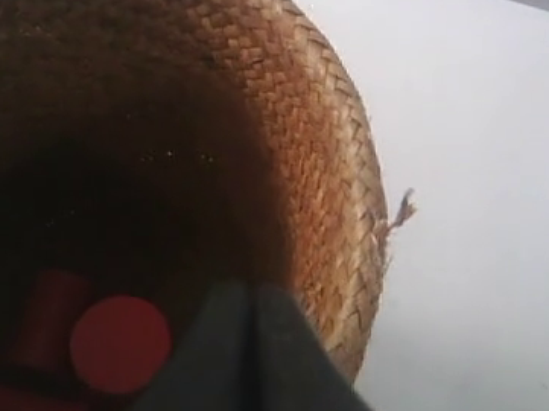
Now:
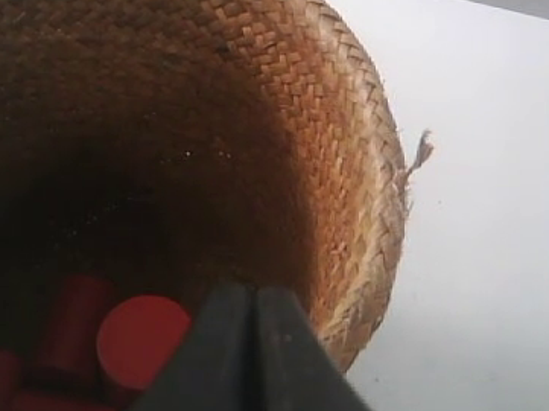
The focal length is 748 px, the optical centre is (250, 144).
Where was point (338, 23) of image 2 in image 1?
[326, 51]
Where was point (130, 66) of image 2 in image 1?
[111, 66]
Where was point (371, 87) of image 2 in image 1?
[357, 125]
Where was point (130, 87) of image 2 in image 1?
[111, 87]
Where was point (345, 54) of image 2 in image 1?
[332, 85]
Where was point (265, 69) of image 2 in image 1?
[250, 83]
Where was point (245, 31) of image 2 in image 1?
[231, 43]
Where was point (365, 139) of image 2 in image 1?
[347, 181]
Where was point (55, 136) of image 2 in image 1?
[33, 130]
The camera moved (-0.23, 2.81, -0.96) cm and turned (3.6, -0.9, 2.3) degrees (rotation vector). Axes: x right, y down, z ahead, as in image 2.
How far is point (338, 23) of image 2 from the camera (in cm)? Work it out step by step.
Same point in image 1: (326, 51)
Lens distortion: small
With the camera's turn undone = (326, 51) rotated by (-3.6, 0.9, -2.3) degrees = (335, 95)
Parallax in y = 95 - 23 = 72 px
Pixels from centre = 95 - 144 = -49 px
Depth = (focal length · move down - pixels from centre · move ahead) / parallax = (748 · 2.81 - (-49) · (-0.96)) / 72 = (2101.88 - 47.04) / 72 = 2054.84 / 72 = 28.5 cm
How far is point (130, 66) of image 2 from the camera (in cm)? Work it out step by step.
Same point in image 1: (111, 66)
Lens distortion: small
With the camera's turn undone = (111, 66) rotated by (-3.6, 0.9, -2.3) degrees = (122, 119)
Parallax in y = 119 - 66 = 53 px
Pixels from centre = 119 - 144 = -25 px
Depth = (focal length · move down - pixels from centre · move ahead) / parallax = (748 · 2.81 - (-25) · (-0.96)) / 53 = (2101.88 - 24) / 53 = 2077.88 / 53 = 39.2 cm
